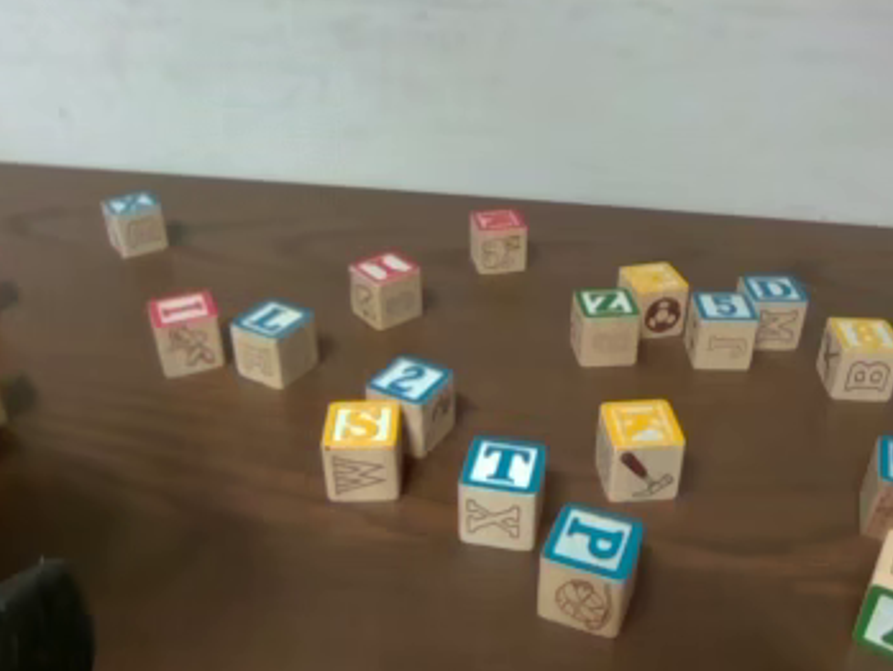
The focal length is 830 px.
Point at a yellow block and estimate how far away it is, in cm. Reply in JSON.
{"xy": [364, 423], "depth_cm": 34.5}
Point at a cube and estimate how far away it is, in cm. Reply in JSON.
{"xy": [592, 546], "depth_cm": 28.4}
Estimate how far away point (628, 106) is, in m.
0.578
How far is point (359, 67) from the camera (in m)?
0.590
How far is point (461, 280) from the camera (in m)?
0.516
